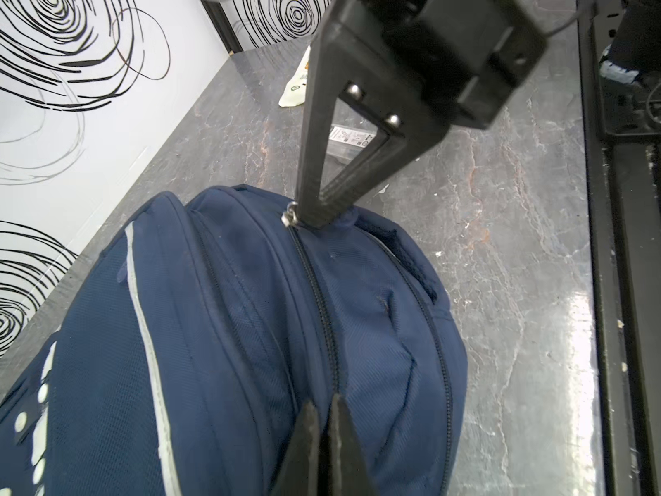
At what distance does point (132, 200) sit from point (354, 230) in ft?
1.763

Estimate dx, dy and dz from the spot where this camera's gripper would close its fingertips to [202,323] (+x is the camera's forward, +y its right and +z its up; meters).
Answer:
(0.028, -0.054, 0.021)

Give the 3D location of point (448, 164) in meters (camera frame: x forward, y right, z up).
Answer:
(0.323, 0.135, 0.090)

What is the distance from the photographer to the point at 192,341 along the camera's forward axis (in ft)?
0.392

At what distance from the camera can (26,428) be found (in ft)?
0.704

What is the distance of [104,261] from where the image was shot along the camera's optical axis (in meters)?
0.197

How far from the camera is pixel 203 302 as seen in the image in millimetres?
126

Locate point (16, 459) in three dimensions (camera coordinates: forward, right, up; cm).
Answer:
(20.9, -24.7, -15.6)

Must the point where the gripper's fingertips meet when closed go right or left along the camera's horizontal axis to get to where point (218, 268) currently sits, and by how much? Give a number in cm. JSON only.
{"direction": "left", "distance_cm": 5.4}

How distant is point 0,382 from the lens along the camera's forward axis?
38.8cm

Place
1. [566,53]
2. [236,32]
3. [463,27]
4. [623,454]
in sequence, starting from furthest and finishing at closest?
[236,32], [566,53], [623,454], [463,27]

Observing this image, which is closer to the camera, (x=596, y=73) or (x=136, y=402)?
(x=136, y=402)

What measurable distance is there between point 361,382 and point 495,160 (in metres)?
0.290

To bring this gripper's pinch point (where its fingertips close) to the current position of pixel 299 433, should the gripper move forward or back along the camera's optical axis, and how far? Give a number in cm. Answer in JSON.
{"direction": "back", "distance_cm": 1.9}

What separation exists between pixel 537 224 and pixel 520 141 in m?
0.103

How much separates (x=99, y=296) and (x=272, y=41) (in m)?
0.778

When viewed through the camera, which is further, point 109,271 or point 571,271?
point 571,271

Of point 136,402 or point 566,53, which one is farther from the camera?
point 566,53

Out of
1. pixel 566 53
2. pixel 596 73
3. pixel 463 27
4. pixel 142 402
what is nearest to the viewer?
pixel 463 27

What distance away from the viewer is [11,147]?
0.439m

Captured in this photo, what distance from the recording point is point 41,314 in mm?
439

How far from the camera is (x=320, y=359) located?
109 mm

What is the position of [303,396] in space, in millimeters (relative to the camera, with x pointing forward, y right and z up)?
(107, -11, -54)

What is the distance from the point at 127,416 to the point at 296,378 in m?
0.089

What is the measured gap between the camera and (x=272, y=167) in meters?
0.430

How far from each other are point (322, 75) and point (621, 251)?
271mm

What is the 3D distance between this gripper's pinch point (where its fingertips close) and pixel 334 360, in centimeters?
2.1
